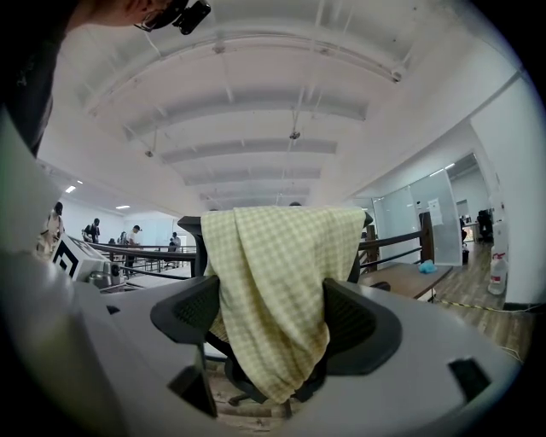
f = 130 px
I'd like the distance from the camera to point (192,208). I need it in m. From the look of it, point (192,208) is 5.38 m from the camera.
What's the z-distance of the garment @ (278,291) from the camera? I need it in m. In camera coordinates, the garment @ (278,291) has a depth of 0.07 m.
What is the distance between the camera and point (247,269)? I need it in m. From where the picture was taken, point (247,269) is about 0.08 m away.
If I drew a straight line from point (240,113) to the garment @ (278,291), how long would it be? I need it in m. Measured in 3D, the distance from point (240,113) to the garment @ (278,291) is 3.12 m.
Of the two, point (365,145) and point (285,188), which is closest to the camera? For point (365,145) versus point (285,188), closer to the camera is point (365,145).
